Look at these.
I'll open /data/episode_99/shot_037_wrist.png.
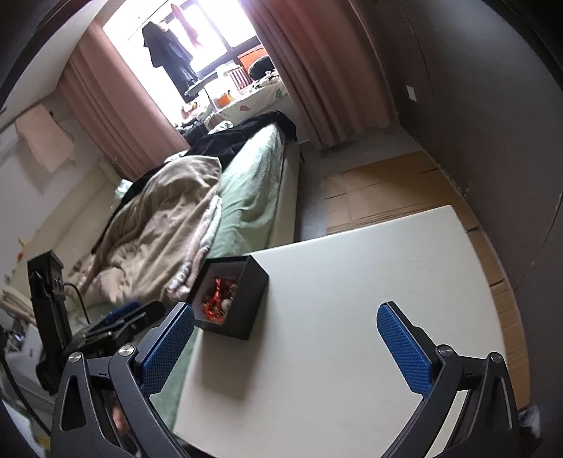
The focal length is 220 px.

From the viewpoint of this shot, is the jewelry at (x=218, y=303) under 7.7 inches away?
No.
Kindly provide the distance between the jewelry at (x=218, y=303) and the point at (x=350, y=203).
Around 35.6 inches.
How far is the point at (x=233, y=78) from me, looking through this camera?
Around 70.2 inches.
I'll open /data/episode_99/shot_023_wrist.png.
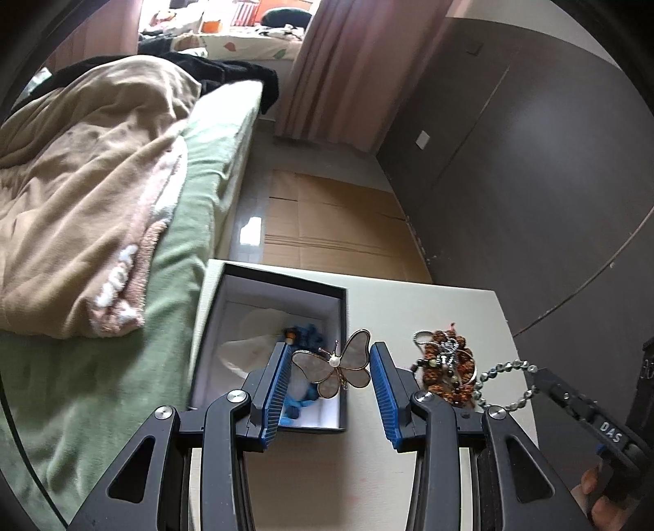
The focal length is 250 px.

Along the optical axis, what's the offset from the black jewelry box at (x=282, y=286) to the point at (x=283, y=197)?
Something like 32.9 inches.
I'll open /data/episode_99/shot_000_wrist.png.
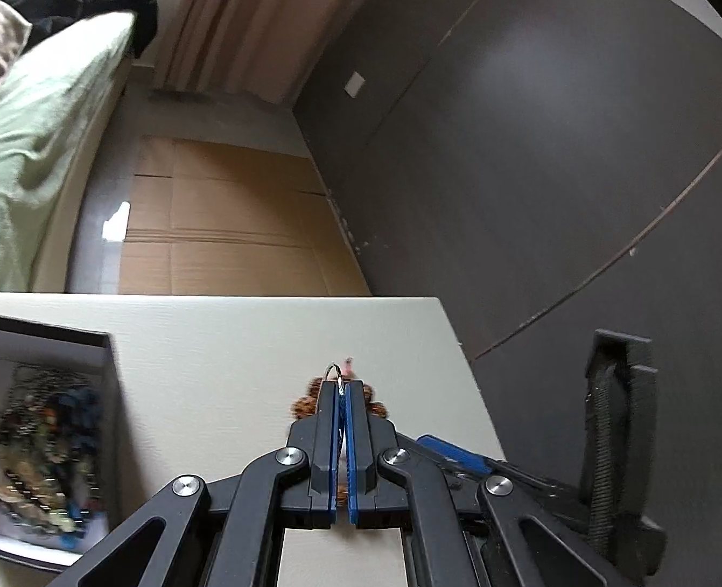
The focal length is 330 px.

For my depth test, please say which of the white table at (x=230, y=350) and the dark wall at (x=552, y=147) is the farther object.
the dark wall
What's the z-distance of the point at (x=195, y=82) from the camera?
I'd say 41.5 inches.
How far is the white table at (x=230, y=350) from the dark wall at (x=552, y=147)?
They're about 26.9 inches apart.
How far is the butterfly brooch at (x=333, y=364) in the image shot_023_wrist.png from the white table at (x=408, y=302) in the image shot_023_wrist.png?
Somewhere around 7.3 inches.
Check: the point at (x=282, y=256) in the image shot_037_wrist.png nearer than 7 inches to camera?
No.
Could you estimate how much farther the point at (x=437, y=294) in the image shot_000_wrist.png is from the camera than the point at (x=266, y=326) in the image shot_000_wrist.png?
The gap is 22.1 inches.
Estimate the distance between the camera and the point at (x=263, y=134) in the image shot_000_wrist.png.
Roughly 47.8 inches from the viewpoint.
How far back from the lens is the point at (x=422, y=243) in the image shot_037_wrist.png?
Somewhere near 10.0 inches.
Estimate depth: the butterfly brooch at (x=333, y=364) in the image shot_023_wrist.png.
Around 5.8 inches.
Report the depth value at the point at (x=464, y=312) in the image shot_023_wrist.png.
Around 12.7 inches.
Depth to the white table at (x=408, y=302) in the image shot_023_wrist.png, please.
It's about 11.9 inches away.
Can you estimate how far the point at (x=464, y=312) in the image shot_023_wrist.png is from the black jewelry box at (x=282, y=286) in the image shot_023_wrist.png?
It comes to 10.4 inches.
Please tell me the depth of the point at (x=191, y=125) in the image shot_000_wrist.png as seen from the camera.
About 40.2 inches from the camera.
